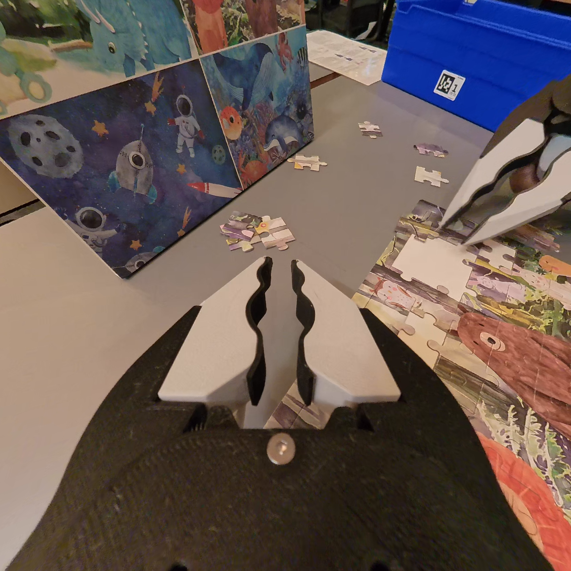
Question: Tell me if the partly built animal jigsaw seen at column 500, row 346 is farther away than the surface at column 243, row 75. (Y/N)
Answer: N

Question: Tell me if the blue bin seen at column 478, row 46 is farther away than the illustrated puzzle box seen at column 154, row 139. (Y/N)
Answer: Y

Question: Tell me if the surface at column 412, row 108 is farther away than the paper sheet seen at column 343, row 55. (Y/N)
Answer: N

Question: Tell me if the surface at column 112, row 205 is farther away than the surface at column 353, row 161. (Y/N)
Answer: N

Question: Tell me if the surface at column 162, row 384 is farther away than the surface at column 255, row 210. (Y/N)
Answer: N

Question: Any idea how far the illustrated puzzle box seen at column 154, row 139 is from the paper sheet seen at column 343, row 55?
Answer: 588 millimetres

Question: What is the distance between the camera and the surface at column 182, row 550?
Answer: 38 millimetres

